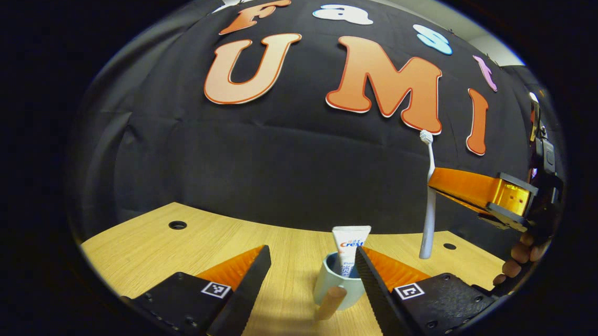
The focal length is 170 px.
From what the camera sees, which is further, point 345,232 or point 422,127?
point 422,127

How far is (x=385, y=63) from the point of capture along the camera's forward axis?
0.365 meters

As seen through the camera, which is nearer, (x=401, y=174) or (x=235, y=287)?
(x=235, y=287)

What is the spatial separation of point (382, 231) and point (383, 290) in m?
0.493

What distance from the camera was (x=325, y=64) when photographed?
0.397 meters

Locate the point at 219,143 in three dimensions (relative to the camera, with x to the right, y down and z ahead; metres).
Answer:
(-0.251, -0.090, 0.486)

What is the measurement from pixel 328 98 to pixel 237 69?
319mm

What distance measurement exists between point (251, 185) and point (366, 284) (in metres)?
0.450

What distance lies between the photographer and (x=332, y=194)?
46.6 cm

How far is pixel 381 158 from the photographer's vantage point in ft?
1.404

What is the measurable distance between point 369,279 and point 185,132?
66.9cm

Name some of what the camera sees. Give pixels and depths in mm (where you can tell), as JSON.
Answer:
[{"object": "wooden desktop", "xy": [148, 247]}, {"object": "toothpaste", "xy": [350, 250], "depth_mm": 175}, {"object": "toothbrush", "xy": [431, 195]}, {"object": "pale wooden handle", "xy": [330, 303]}]

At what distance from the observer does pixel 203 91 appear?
468 millimetres

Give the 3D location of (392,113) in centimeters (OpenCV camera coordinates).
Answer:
(25.8, -18.0, 39.6)

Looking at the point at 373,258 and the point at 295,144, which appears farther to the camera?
the point at 295,144

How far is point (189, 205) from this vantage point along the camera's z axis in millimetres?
550

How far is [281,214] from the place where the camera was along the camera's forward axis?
499 millimetres

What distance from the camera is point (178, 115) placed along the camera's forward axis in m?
0.497
